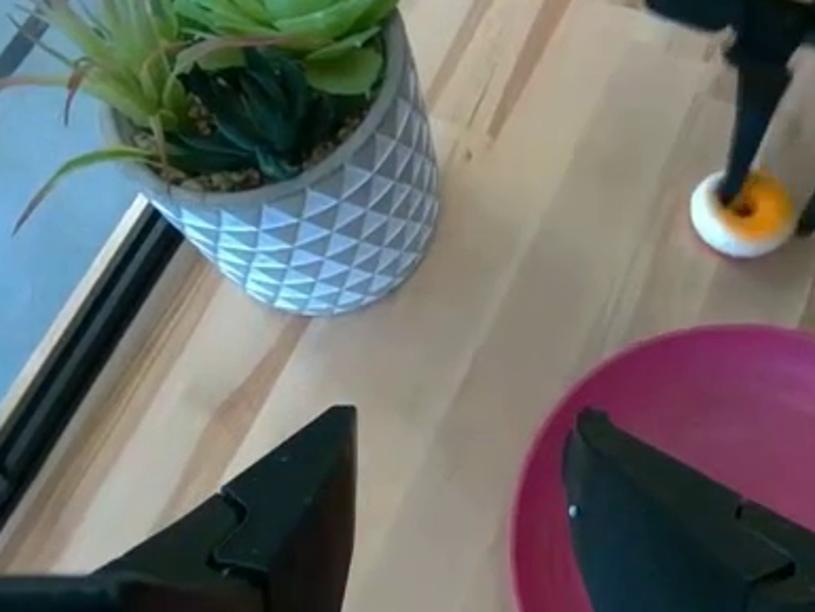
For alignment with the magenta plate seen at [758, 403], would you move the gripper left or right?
right
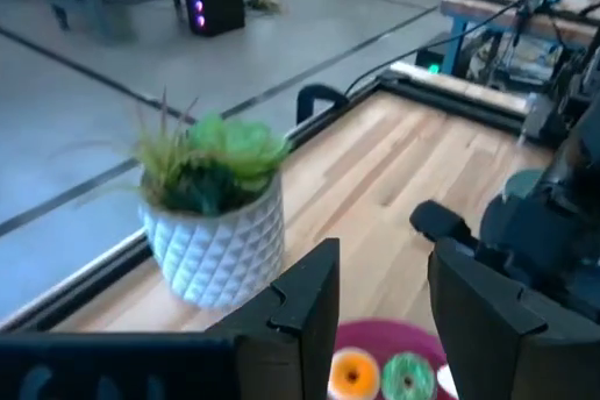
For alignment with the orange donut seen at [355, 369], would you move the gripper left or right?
left
